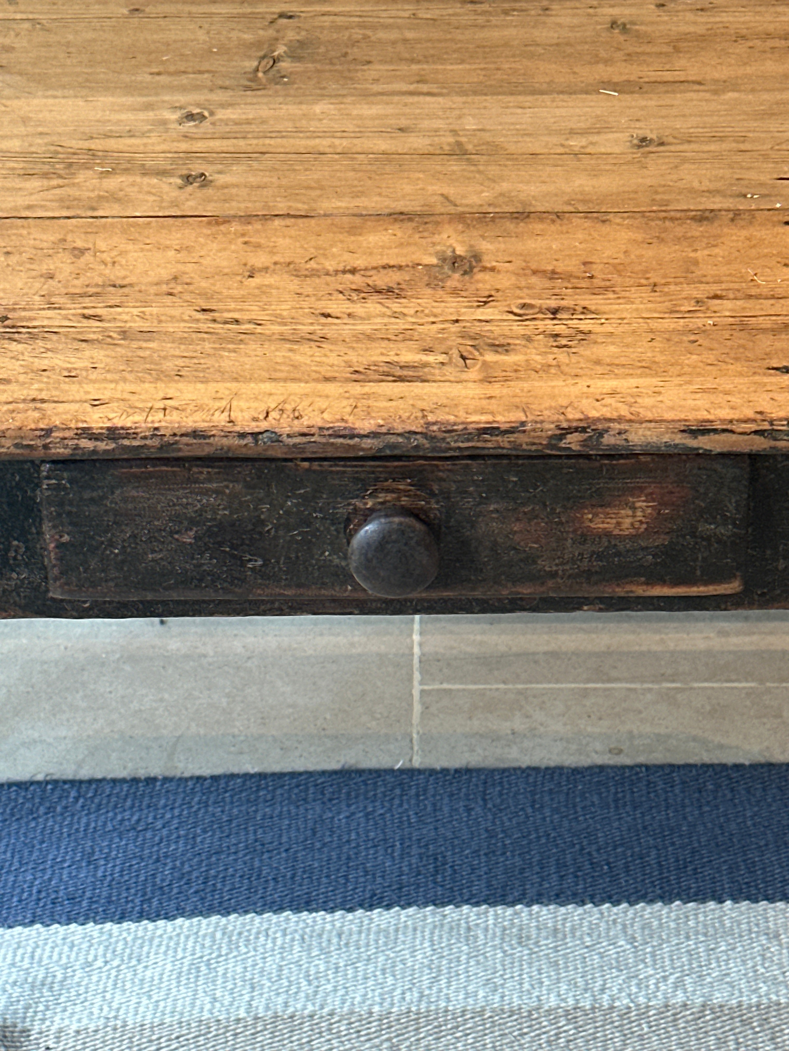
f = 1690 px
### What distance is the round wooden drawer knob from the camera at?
Close to 32.5in.

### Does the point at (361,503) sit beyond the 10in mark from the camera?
Yes

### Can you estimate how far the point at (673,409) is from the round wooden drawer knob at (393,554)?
Just about 6.0in.

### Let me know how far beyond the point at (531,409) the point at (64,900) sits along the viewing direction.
14.9in behind.

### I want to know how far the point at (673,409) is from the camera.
Somewhere near 31.9in.

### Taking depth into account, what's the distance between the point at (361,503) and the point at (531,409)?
Roughly 3.8in.

